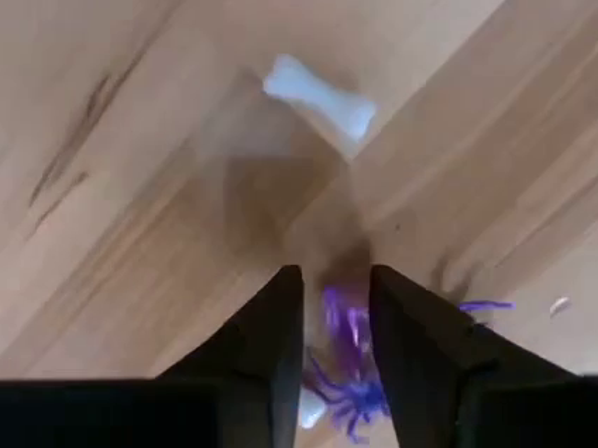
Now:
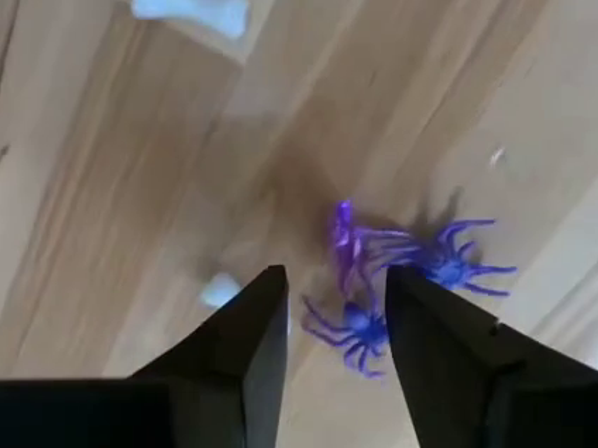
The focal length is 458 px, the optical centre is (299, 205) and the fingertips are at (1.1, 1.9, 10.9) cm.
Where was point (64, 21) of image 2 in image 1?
[189, 76]
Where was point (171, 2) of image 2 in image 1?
[304, 88]
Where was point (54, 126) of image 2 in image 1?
[142, 168]
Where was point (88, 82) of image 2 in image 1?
[192, 137]
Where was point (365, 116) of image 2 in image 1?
[447, 238]
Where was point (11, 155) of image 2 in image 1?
[88, 184]
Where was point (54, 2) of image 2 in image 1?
[185, 55]
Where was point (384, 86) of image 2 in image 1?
[473, 216]
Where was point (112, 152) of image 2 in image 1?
[191, 209]
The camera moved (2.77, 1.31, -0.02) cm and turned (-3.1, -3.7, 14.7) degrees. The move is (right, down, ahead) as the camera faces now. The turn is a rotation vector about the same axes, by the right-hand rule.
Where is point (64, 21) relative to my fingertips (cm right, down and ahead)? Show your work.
In image 1: (189, 76)
Lens distortion: small
With the camera's turn undone = (189, 76) rotated by (3.1, 3.7, -14.7) degrees = (186, 80)
Disparity in x = 186 − 64 = 122 px
Pixels from centre = 186 − 299 = -113 px
Depth = (focal length × move right − pixels from centre × move ahead) / disparity = (458 × 2.77 − (-113) × (-0.02)) / 122 = (1268.66 − 2.26) / 122 = 1266.4 / 122 = 10.4 cm
Right of the camera = (x − centre x) × depth / focal length = (64 − 299) × 10.4 / 458 = -5.3 cm
Down from the camera = (y − centre y) × depth / focal length = (21 − 205) × 10.4 / 458 = -4.2 cm
From the fingertips = (right, down, depth) − fingertips = (-5.3, -4.2, 10.4) − (1.1, 1.9, 10.9) = (-6.4, -6.1, -0.5) cm
If I closed now, would that point be between the fingertips? no
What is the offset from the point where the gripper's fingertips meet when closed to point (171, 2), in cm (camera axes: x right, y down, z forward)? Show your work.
In image 1: (304, 88)
Lens distortion: small
With the camera's turn undone = (304, 88) rotated by (3.1, 3.7, -14.7) degrees = (300, 60)
Disparity in x = 300 − 171 = 129 px
Pixels from centre = 300 − 299 = 1 px
Depth = (focal length × move right − pixels from centre × move ahead) / disparity = (458 × 2.77 − 1 × (-0.02)) / 129 = (1268.66 − (-0.02)) / 129 = 1268.68 / 129 = 9.8 cm
Right of the camera = (x − centre x) × depth / focal length = (171 − 299) × 9.8 / 458 = -2.7 cm
Down from the camera = (y − centre y) × depth / focal length = (2 − 205) × 9.8 / 458 = -4.3 cm
From the fingertips = (right, down, depth) − fingertips = (-2.7, -4.3, 9.8) − (1.1, 1.9, 10.9) = (-3.8, -6.2, -1.1) cm
If I closed now, would that point be between the fingertips? no
